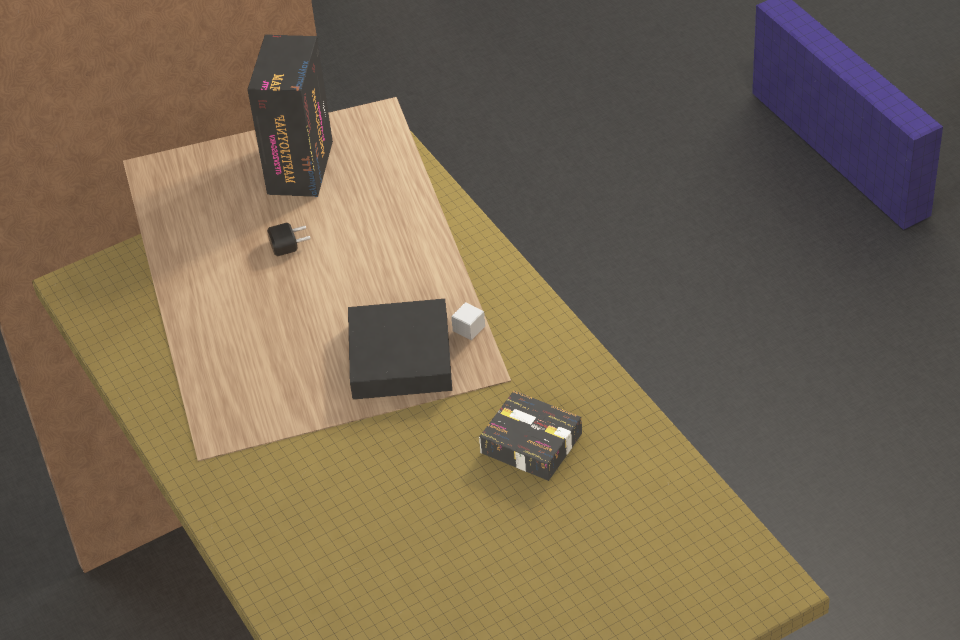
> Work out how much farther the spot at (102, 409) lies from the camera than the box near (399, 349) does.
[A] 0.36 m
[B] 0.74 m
B
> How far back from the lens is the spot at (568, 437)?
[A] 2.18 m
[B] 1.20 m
A
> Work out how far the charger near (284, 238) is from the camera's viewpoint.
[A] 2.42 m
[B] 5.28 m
A
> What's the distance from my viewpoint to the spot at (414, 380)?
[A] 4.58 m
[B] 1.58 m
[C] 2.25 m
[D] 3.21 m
C
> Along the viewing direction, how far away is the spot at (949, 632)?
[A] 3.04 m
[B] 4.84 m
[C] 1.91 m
A
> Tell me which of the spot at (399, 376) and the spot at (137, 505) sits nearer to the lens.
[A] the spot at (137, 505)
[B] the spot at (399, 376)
B
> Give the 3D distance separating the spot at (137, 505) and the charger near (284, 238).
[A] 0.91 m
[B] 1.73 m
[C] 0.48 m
A
